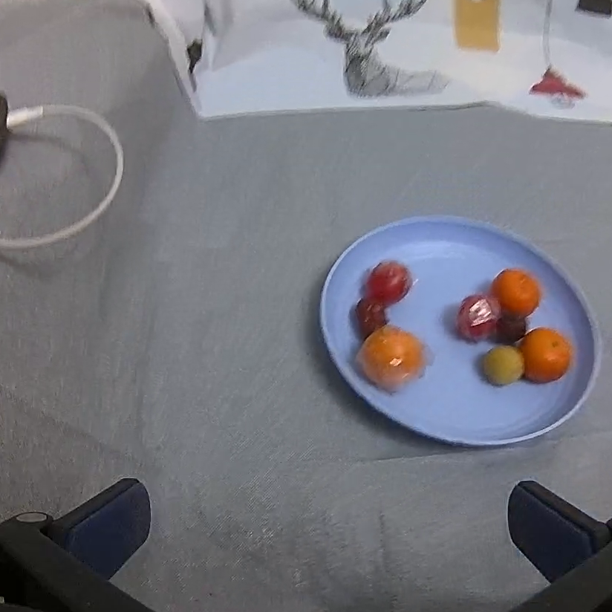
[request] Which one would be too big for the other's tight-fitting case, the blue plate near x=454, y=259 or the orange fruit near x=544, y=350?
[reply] the blue plate
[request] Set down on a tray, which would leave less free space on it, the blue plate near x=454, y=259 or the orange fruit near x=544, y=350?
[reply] the blue plate
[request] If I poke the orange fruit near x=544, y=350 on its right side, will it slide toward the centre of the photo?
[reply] yes
